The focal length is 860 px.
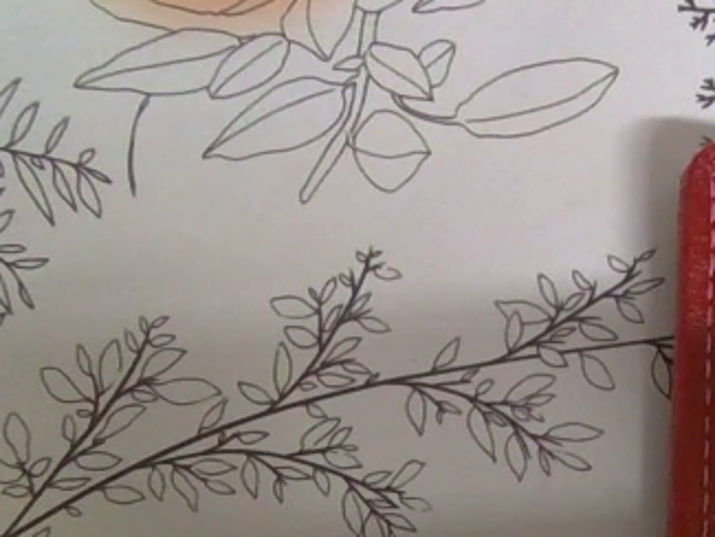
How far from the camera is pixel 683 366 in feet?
0.305

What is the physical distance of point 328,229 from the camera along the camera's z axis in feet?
0.343

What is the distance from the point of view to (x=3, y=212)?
0.356 ft

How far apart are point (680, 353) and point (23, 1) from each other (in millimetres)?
88

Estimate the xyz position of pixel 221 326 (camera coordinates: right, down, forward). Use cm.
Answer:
(-1.6, 0.7, 10.4)

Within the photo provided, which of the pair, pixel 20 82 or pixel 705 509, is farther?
pixel 20 82

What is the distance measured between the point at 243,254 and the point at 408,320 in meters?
0.021

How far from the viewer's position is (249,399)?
0.102 m

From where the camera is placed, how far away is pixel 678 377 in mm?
94

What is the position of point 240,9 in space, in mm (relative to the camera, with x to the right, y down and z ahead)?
(-13, -31, 110)

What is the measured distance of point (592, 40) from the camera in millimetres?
105

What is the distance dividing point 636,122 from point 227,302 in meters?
0.054

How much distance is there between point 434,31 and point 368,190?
0.070 ft

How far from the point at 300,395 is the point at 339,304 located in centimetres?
1.2

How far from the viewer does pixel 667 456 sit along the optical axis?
9.6cm

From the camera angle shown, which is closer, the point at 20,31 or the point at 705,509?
the point at 705,509

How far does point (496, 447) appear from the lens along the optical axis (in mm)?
98

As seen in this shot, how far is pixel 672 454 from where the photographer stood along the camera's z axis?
0.093 meters

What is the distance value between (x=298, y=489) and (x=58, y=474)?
0.028 m

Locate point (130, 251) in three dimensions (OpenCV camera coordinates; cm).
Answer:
(-2.6, -0.2, 10.6)
